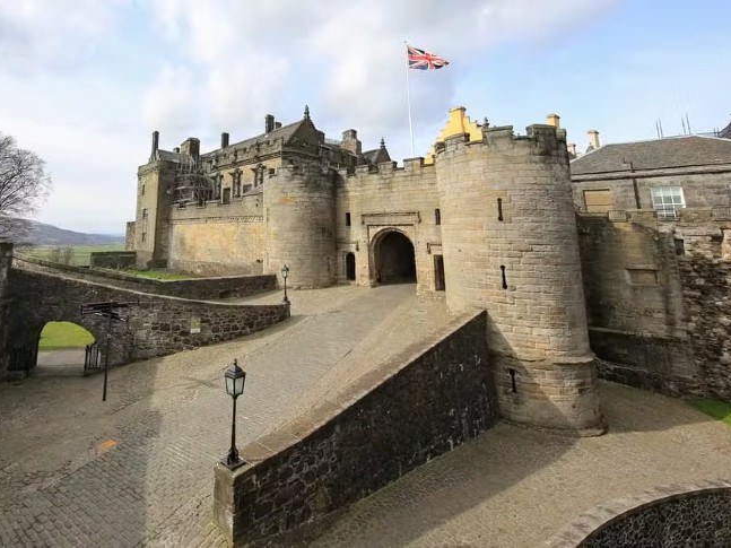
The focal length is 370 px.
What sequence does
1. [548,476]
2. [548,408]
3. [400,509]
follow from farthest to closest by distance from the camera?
[548,408] > [548,476] > [400,509]

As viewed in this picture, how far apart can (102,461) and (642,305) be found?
19.3 meters

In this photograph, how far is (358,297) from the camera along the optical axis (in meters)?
17.8

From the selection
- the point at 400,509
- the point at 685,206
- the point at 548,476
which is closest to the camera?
the point at 400,509

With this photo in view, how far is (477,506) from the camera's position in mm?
7617

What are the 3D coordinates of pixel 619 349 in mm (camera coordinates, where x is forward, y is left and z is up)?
(16327, -10316, -3114)

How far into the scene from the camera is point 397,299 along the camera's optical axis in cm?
1707

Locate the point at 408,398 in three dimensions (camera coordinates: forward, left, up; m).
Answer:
(8.63, -0.93, -2.87)

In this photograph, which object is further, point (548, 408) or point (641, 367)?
point (641, 367)

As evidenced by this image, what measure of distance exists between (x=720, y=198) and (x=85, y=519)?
2614 centimetres

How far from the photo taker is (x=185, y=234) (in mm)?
31687

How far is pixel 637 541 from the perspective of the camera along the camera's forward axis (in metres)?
8.34

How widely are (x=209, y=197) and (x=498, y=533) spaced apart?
38222 mm

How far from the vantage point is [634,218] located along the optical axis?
16.4 metres

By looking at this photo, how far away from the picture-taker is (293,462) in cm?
612

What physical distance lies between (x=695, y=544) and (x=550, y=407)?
4.09m

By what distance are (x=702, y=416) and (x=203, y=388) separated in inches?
656

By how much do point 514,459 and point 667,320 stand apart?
11.1 metres

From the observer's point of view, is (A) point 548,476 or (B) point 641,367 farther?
(B) point 641,367

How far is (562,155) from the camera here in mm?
11654

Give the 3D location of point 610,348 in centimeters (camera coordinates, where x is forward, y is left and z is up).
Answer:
(1639, -1001, -309)

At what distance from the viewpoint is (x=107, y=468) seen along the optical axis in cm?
714
